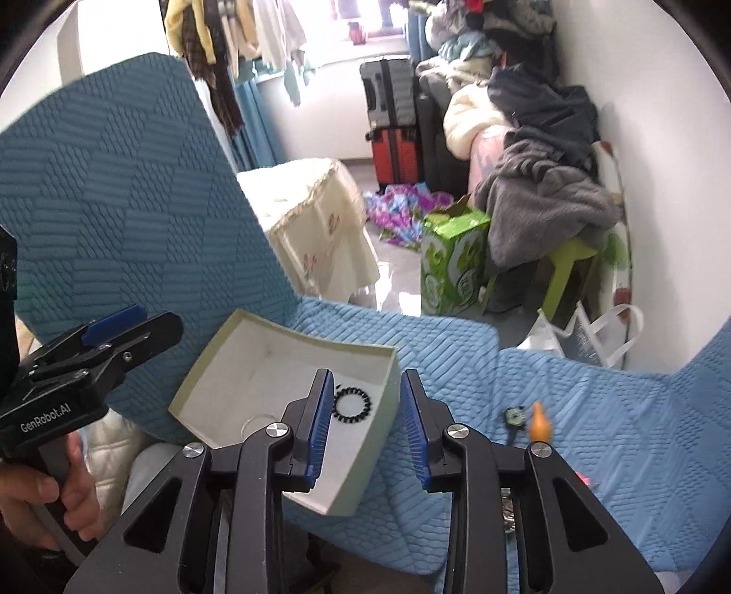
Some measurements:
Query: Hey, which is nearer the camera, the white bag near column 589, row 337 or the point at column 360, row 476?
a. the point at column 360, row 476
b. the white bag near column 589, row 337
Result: a
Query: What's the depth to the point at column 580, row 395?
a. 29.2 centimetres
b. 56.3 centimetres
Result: a
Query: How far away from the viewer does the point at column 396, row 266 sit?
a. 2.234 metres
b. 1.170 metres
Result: b
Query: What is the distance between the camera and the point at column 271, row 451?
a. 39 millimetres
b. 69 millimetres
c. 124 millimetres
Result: b
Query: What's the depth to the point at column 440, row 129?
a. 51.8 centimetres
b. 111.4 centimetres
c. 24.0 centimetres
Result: b
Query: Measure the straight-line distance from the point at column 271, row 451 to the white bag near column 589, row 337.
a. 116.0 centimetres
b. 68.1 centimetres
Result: b
